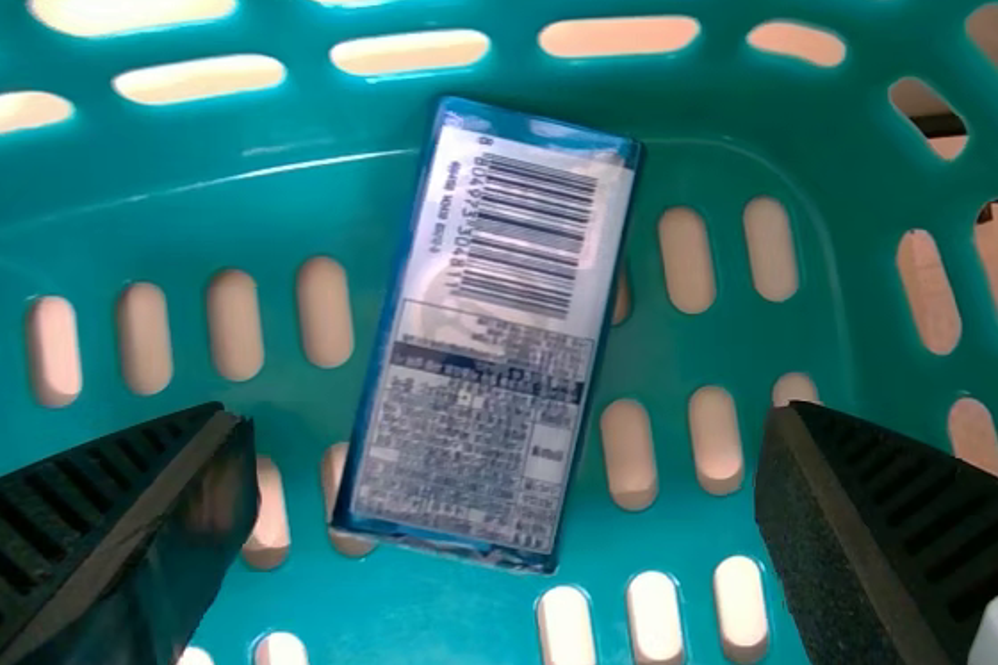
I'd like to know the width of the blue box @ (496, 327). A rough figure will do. about 4 cm
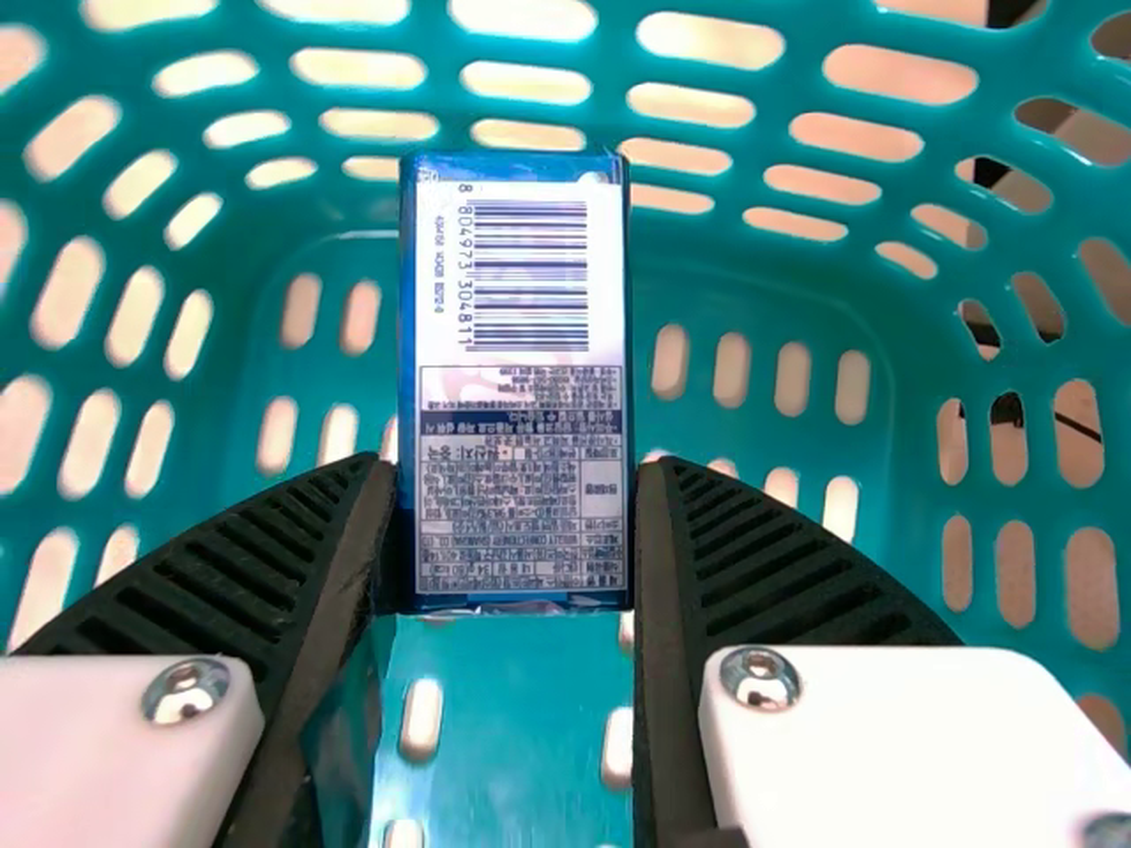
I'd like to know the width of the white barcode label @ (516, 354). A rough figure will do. about 4 cm
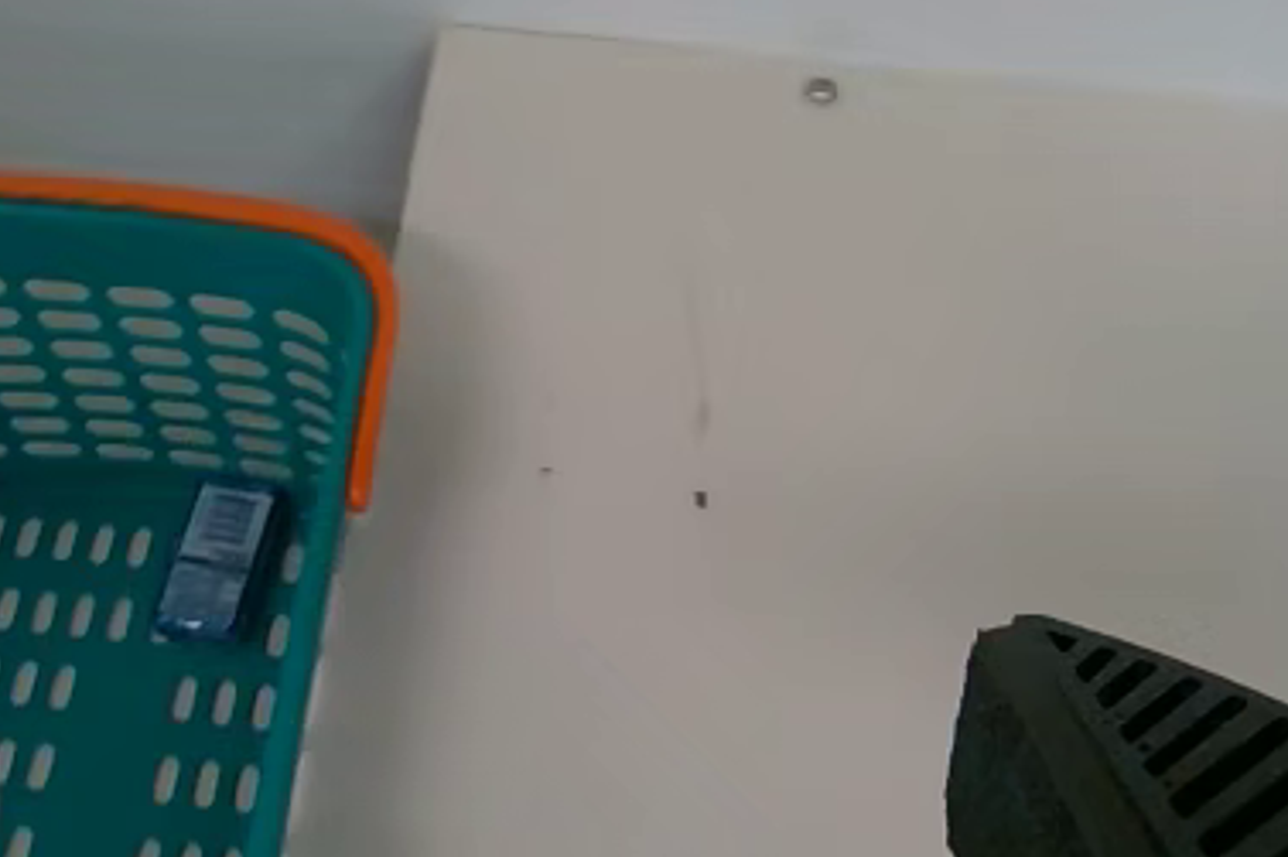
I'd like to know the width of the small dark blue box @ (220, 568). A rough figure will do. about 4 cm
